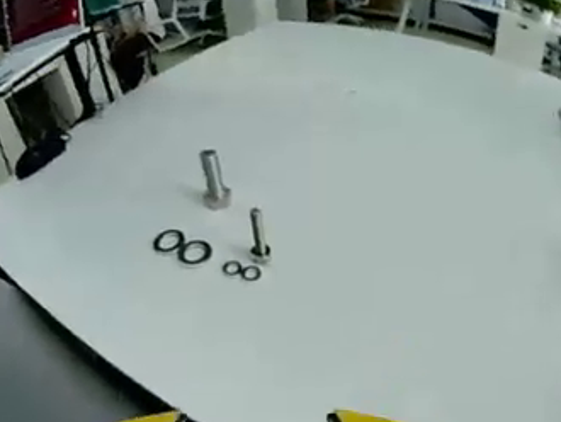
What distance is the counter at [419, 188] from the camera at?
41.7 cm

In this photo, does the spot at [398, 17] lie less than 360 cm from the point the shot was taken from? Return a boolean.
false

What distance separates the spot at [269, 240] from the camera?
36.3 cm

Is the spot at [192, 342] at a shallower depth than the washer at [169, 242]? Return a boolean.
true

If I'm looking through this camera, how far away is the spot at [41, 70]?
182.1 cm

The upright threaded stud at [259, 230] is how far from the camera?
33.1 cm

how far away is the spot at [53, 310] from the camera in this shot
30.6 cm

What distance is the spot at [158, 261] from the camera at?
35.0 cm

